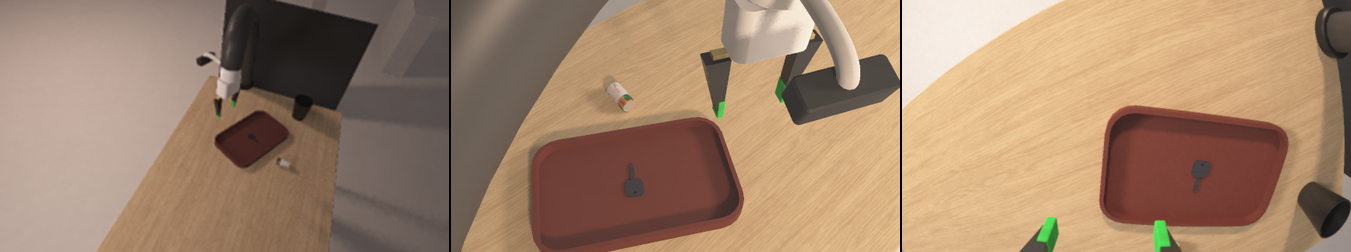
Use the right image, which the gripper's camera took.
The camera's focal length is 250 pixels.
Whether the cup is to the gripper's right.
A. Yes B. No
A.
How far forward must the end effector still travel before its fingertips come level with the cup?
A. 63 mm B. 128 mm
B.
